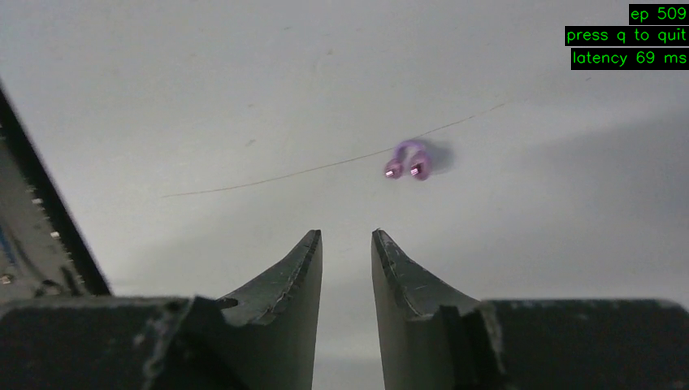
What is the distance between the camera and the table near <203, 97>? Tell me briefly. Roughly 24.1cm from the viewpoint.
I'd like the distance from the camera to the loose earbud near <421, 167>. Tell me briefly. About 22.3cm.
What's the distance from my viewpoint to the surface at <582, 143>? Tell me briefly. Close to 21.3cm.
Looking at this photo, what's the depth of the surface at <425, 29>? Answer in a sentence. That's 20.4cm.
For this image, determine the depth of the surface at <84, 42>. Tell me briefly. Looks like 24.1cm.
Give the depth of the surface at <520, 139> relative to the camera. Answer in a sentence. The camera is 21.8cm from the surface at <520, 139>.
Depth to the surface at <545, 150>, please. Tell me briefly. Depth: 21.8cm.
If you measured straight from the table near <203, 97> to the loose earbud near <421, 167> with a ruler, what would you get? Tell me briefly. roughly 15.6cm
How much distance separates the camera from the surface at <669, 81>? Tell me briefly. Roughly 19.4cm.
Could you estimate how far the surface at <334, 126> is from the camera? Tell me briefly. Somewhere near 23.4cm.
